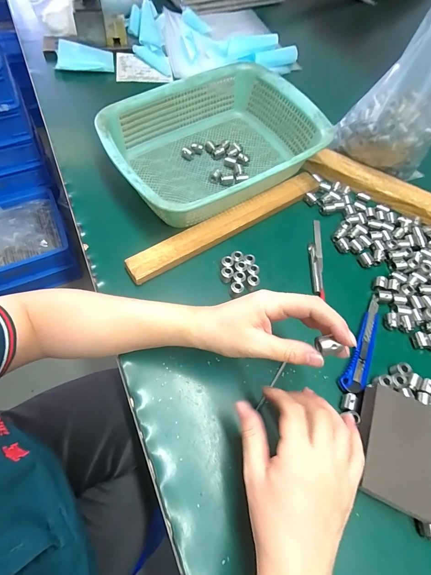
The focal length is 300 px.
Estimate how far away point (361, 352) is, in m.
0.360
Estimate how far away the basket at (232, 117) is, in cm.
45.1
